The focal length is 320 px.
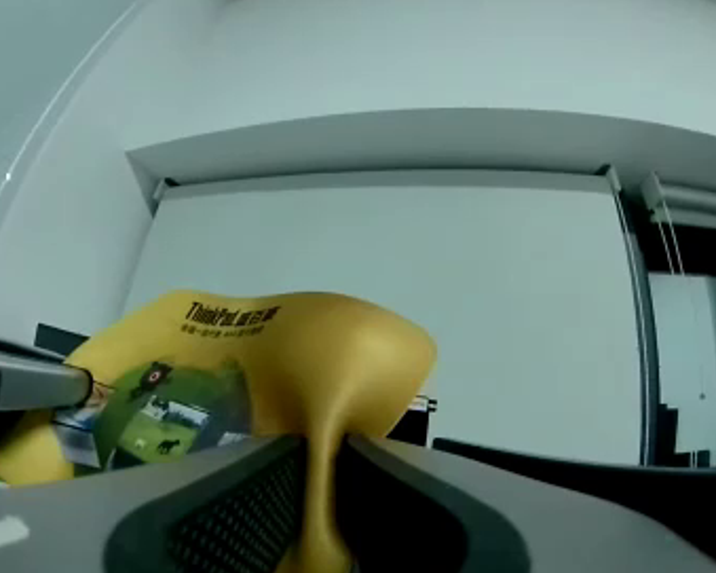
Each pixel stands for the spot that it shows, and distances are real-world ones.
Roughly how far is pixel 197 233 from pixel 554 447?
0.977 metres

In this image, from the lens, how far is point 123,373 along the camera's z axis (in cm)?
17.3

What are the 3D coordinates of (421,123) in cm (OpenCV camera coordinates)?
(14.4, -35.8, 65.9)

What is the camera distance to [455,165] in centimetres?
75.5

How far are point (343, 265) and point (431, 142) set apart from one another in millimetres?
353

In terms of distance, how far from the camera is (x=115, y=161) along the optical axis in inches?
29.52

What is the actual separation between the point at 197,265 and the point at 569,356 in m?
0.888

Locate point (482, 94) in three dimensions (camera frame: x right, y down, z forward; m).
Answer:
(0.275, -0.413, 0.613)

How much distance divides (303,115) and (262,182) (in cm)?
23.1

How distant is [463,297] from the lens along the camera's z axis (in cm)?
64.0

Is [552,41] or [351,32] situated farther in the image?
[351,32]

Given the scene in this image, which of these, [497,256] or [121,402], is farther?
[497,256]

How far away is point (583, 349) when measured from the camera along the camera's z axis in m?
0.566

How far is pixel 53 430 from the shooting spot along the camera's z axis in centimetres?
14.9

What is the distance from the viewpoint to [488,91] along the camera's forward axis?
0.612 metres

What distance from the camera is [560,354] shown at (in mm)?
572

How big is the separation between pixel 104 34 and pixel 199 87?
1.161ft

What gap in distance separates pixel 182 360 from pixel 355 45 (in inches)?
36.44

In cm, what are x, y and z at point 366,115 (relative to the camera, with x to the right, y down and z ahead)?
(2.3, -37.6, 65.3)

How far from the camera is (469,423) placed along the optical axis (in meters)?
0.564

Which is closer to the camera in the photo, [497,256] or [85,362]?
[85,362]
